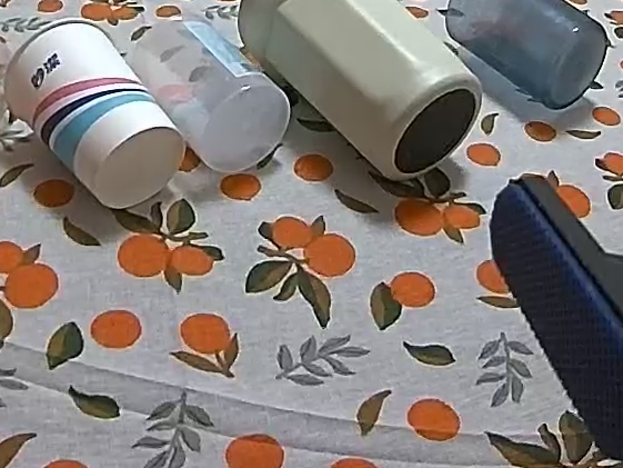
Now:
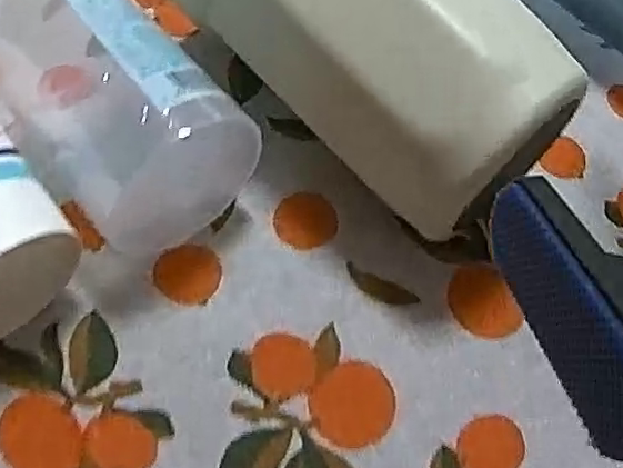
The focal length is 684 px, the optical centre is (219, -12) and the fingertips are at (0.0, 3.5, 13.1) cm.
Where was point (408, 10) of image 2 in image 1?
[372, 39]
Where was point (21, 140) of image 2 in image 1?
[152, 98]
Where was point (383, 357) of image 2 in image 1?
[351, 235]
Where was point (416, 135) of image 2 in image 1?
[370, 98]
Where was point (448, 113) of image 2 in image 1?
[388, 88]
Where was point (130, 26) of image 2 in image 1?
[222, 44]
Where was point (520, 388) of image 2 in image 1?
[437, 263]
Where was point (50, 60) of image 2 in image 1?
[169, 77]
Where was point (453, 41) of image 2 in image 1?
[396, 54]
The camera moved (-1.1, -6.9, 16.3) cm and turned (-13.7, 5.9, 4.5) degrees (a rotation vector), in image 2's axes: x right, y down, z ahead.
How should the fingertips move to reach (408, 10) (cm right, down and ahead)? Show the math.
Same point in image 1: (372, 39)
Lens distortion: small
Without the rotation = (372, 39) rotated by (13.7, -5.9, -4.5) degrees = (298, -135)
Shift in y = -135 - 10 = -145 px
Pixels from centre = -135 - (-12) = -123 px
Depth = (focal length * move down - pixels from centre * move ahead) / shift = (684 * (-6.9) - (-123) * 16.3) / (-145) = (-4719.6 - (-2004.9)) / (-145) = -2714.7 / (-145) = 18.7 cm
Right of the camera = (x - centre x) * depth / focal length = (408 - 219) * 18.7 / 684 = 5.2 cm
Down from the camera = (y - centre y) * depth / focal length = (10 - (-12)) * 18.7 / 684 = 0.6 cm
From the fingertips = (right, down, depth) - fingertips = (5.2, 0.6, 18.7) - (0.0, 3.5, 13.1) = (5.2, -2.9, 5.6) cm
Between the fingers? no
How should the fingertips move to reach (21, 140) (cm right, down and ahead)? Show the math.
Same point in image 1: (152, 98)
Lens distortion: small
Without the rotation = (152, 98) rotated by (13.7, -5.9, -4.5) degrees = (83, -58)
Shift in y = -58 - 140 = -198 px
Pixels from centre = -58 - (-12) = -46 px
Depth = (focal length * move down - pixels from centre * move ahead) / shift = (684 * (-6.9) - (-46) * 16.3) / (-198) = (-4719.6 - (-749.8)) / (-198) = -3969.8 / (-198) = 20.0 cm
Right of the camera ≈ -6.1 cm
Down from the camera ≈ 4.7 cm
From the fingertips = (right, down, depth) - fingertips = (-6.1, 4.7, 20.0) - (0.0, 3.5, 13.1) = (-6.1, 1.2, 6.9) cm
Between the fingers? no
